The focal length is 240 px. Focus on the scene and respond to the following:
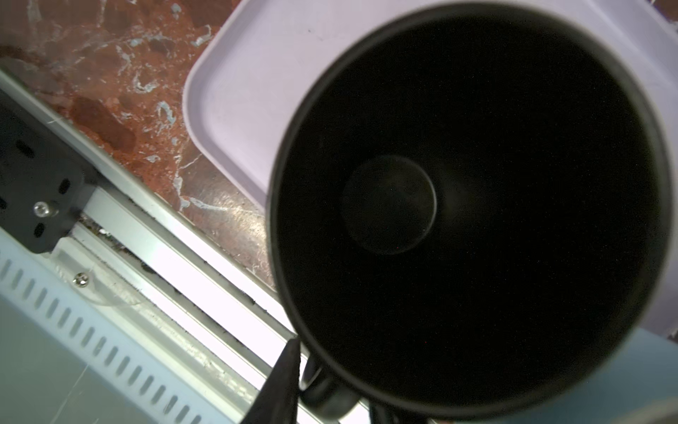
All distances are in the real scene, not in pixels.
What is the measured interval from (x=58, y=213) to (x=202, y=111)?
0.398 feet

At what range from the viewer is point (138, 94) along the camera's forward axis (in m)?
0.164

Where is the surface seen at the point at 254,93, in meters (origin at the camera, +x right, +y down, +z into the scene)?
(-0.049, -0.073, 0.155)

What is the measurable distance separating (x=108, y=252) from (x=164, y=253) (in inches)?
1.69

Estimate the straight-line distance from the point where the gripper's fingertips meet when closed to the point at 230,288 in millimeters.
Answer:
102

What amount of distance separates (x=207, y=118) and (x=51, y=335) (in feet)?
0.639

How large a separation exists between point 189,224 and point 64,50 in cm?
14.2

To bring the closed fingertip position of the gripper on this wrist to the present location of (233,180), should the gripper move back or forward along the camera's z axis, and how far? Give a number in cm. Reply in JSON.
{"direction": "forward", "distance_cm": 5.5}

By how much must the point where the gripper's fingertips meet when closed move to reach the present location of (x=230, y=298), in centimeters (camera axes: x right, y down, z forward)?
(-6.9, 0.6, 7.5)

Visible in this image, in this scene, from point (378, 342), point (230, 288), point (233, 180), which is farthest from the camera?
point (230, 288)

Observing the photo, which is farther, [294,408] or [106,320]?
[106,320]

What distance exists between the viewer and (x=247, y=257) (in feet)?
0.549

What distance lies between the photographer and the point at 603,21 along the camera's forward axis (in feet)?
0.451

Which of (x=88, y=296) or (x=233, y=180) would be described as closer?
(x=233, y=180)

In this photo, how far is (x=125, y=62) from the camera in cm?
16.3

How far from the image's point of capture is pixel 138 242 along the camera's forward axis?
0.563 feet

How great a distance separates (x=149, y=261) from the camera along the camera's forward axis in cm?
17.2

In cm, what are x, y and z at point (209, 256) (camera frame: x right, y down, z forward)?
(-8.5, 2.8, 16.9)

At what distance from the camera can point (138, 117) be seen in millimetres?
165

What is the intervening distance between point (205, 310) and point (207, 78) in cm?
14.7

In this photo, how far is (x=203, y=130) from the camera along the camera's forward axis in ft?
0.513

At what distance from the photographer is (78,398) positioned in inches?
7.14

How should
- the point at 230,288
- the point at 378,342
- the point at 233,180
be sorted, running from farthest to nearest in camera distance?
the point at 230,288
the point at 233,180
the point at 378,342

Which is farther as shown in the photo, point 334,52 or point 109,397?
point 109,397

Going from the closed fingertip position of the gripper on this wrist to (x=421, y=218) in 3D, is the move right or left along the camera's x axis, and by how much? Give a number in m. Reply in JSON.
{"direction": "right", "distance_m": 0.054}

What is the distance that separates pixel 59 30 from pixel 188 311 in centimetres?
20.3

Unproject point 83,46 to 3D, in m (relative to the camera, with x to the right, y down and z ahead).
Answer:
(-0.169, -0.108, 0.164)
